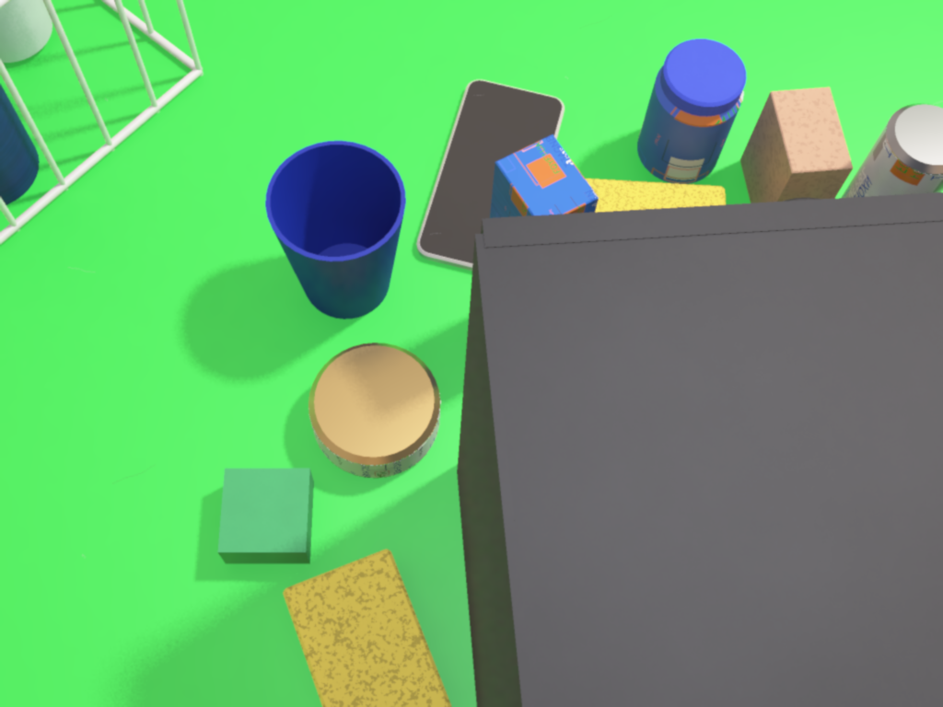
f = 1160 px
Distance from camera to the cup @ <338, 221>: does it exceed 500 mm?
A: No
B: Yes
B: Yes
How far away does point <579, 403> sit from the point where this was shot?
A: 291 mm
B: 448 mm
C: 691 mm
B: 448 mm
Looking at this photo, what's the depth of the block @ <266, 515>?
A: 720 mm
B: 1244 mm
A: 720 mm
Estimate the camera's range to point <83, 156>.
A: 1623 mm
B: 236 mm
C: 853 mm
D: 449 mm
C: 853 mm
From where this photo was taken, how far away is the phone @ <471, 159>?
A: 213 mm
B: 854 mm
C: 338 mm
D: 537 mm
B: 854 mm
